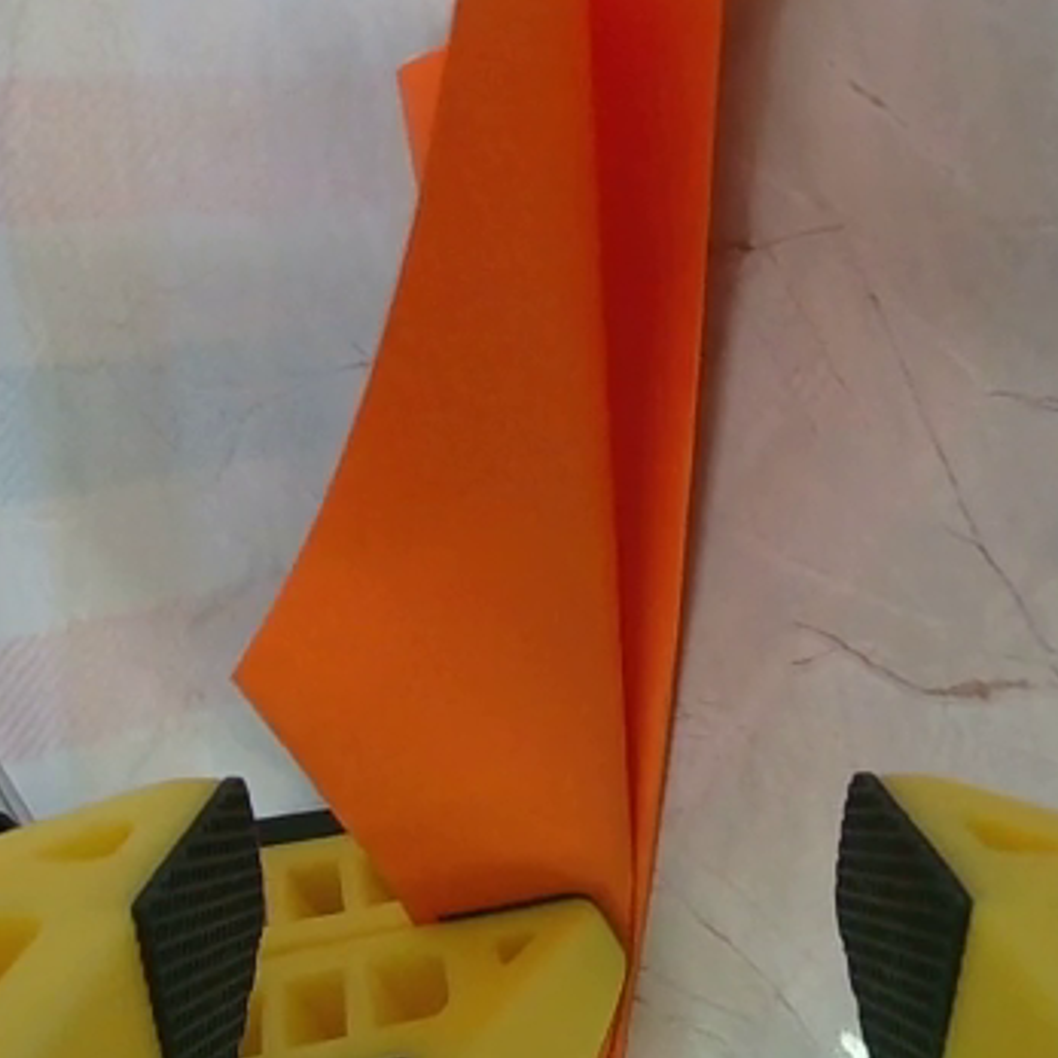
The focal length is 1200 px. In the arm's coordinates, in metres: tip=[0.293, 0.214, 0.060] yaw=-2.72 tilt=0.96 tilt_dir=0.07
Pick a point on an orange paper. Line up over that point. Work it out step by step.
Orange paper: pixel (464, 654)
Going straight down, the gripper lands at: (950, 667)
Error right in the picture ≈ -0.048 m
Error up in the picture ≈ -0.006 m
Picture right, in the arm's axes = (cos(yaw), sin(yaw)) = (cos(-2.72), sin(-2.72)) = (-0.912, -0.409)
Picture up, in the arm's axes = (-sin(yaw), cos(yaw)) = (0.409, -0.912)
Move = error right × picture right + error up × picture up = -0.048 × (-0.912, -0.409) + (-0.006) × (0.409, -0.912) = (0.041, 0.025) m
New position = tip + move = (0.293, 0.214) + (0.041, 0.025) = (0.334, 0.239) m
Distance to move = √(0.041² + 0.025²) = 0.048 m
Already lined up (within 0.02 m)? 0.048 ≥ 0.02, so no
